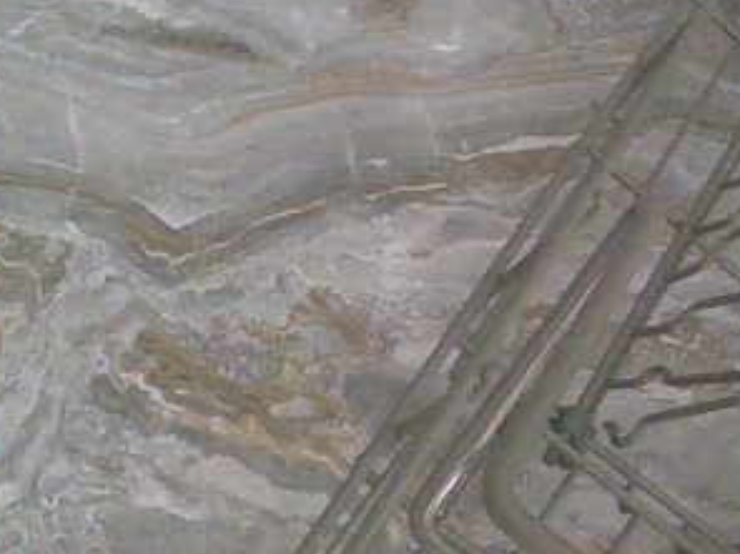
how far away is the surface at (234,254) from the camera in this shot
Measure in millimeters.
approx. 403 millimeters

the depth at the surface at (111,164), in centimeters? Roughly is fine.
approx. 40 centimeters

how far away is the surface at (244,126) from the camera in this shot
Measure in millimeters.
approx. 423 millimeters

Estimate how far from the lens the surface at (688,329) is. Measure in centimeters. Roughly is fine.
approx. 44 centimeters

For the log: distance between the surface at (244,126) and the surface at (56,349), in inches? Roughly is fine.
approx. 5 inches

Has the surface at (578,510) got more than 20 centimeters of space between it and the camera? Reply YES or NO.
YES

